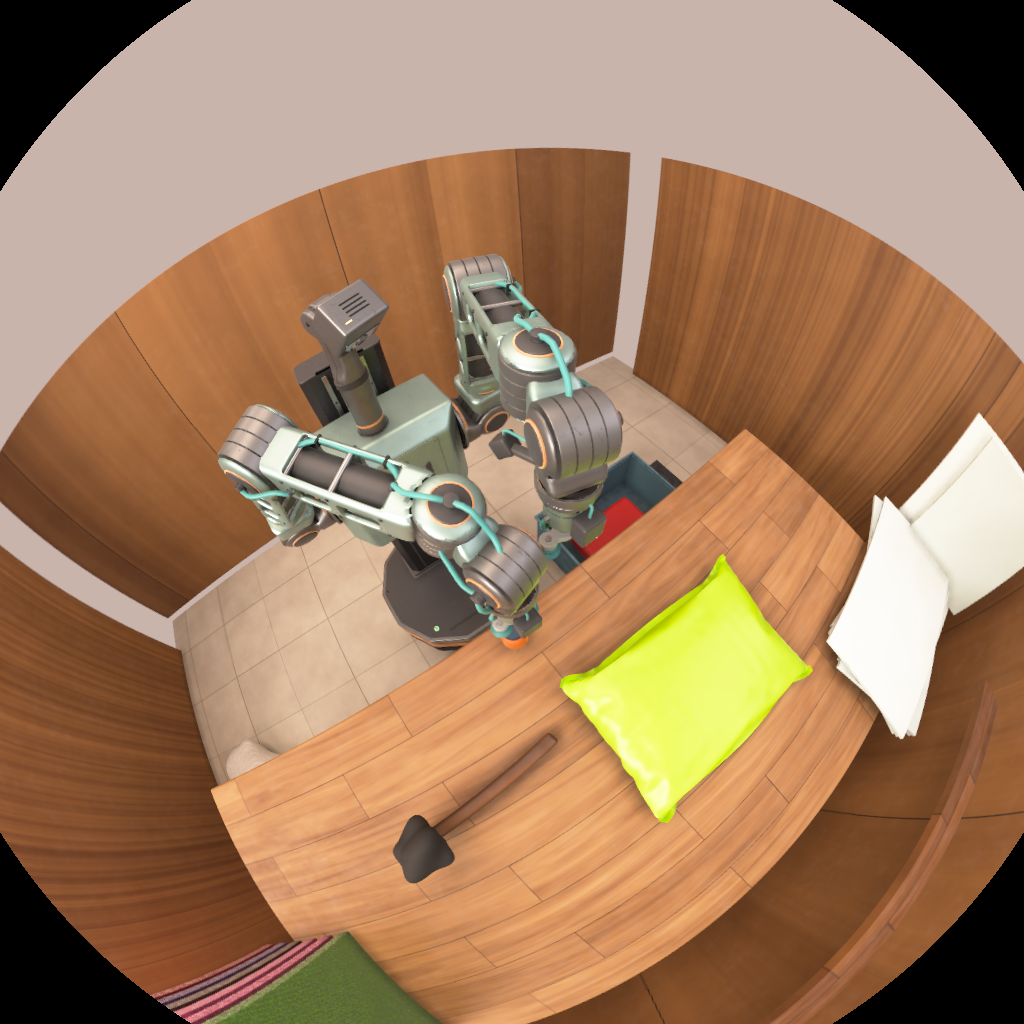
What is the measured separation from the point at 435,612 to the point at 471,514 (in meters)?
1.103

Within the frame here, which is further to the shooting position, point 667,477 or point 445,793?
point 667,477

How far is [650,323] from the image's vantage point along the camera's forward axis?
201.0 cm

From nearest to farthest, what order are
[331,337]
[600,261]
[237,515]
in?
[331,337]
[237,515]
[600,261]

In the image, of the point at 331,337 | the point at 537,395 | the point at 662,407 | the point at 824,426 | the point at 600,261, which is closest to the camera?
the point at 537,395

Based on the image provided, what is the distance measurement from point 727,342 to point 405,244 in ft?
5.612

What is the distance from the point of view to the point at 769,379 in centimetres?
151.7

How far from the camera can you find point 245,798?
543mm

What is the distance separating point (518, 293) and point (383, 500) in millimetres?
288

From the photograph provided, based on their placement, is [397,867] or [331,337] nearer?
[331,337]

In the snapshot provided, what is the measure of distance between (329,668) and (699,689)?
5.057 ft

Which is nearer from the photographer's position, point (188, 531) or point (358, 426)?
point (358, 426)

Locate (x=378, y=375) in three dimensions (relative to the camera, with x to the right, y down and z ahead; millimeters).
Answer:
(-298, -305, 737)

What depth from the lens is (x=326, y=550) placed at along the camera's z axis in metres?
1.798

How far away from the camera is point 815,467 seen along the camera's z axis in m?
1.510

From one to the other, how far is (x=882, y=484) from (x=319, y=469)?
87.34 inches

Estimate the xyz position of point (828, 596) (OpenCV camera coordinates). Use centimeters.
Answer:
(89.7, 23.9, 73.7)

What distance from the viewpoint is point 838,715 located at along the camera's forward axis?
560 millimetres

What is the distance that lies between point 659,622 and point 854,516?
5.612 ft

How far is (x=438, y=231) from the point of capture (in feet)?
4.109

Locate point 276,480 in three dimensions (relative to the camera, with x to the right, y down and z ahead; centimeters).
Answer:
(-25.9, -3.5, 34.1)

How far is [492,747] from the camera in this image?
64.9 cm

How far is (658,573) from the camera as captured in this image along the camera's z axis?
836 millimetres
